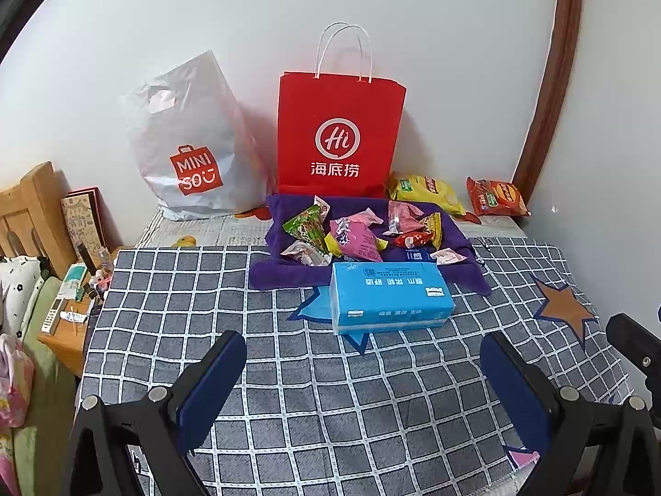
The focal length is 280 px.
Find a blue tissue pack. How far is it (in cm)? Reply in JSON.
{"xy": [391, 299], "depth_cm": 34.8}
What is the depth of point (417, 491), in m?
0.213
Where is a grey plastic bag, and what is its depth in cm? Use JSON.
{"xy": [189, 149], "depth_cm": 40.2}
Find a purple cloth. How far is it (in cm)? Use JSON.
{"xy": [276, 275], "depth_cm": 38.7}
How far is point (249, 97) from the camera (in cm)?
50.9
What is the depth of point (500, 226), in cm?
66.5
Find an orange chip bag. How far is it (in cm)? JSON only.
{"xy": [497, 202], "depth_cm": 69.1}
